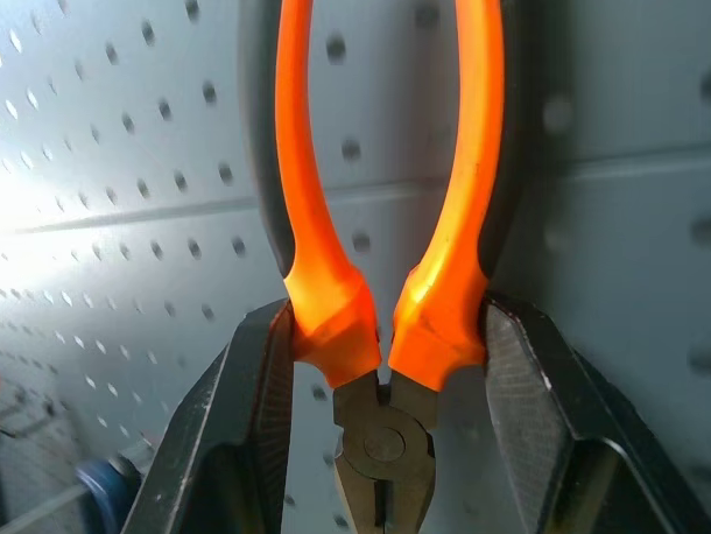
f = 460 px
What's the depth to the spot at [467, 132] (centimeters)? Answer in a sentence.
Looking through the camera, the spot at [467, 132] is about 7.9 cm away.
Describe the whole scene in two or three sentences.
A pair of pliers with bright orange and black handles points downward between two dark gripper jaws. Behind it is a grey pegboard with rows of small holes, brightly lit on the left. A dark blue object is partly visible in the lower left corner.
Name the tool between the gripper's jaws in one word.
Pliers
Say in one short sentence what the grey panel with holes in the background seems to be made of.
It seems to be made of metal.
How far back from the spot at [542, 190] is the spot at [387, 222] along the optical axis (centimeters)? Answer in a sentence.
With the spot at [542, 190] set to zero depth, the spot at [387, 222] sits at 2.2 cm.
